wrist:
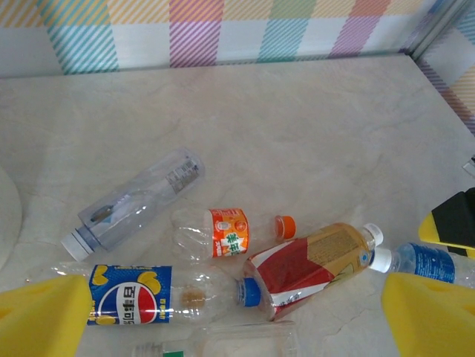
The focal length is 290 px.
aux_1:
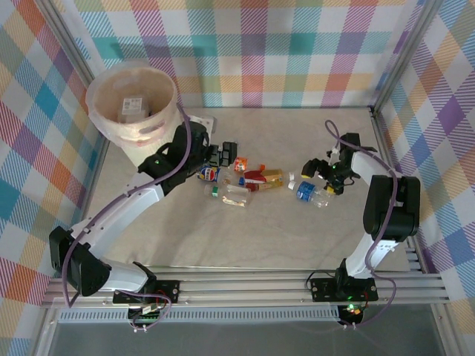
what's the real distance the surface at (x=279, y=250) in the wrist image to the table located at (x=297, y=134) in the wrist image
Around 24 centimeters.

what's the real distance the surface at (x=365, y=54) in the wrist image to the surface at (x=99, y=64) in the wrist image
approx 57 centimeters

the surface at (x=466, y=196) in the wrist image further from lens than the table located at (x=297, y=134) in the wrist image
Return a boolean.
false

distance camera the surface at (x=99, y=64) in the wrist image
It's about 48 centimeters away.

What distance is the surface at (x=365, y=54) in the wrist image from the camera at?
Close to 67 centimeters.

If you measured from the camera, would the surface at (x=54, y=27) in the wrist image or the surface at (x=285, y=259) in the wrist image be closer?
Should be the surface at (x=285, y=259) in the wrist image.

